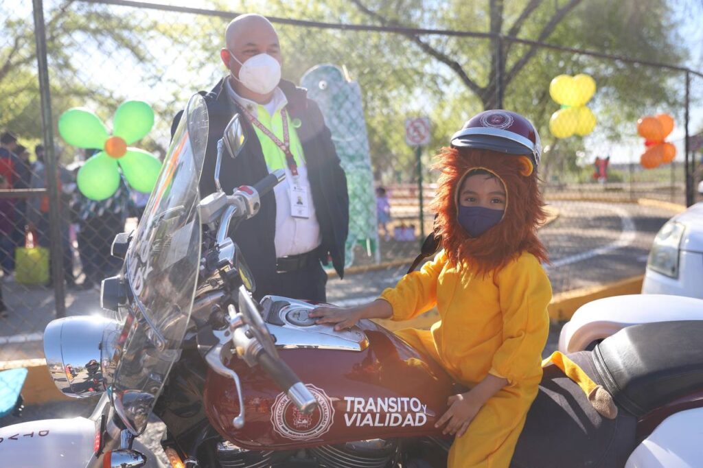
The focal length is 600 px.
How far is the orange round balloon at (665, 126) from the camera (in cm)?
884.4
